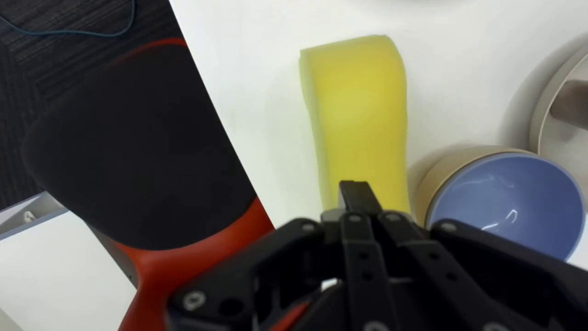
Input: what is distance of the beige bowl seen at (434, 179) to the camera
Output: 14.0 inches
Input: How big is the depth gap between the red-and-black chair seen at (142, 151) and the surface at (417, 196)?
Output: 11.8 inches
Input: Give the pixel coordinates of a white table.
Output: (459, 69)
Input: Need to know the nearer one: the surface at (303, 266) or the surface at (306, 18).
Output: the surface at (303, 266)
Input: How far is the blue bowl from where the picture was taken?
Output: 15.1 inches
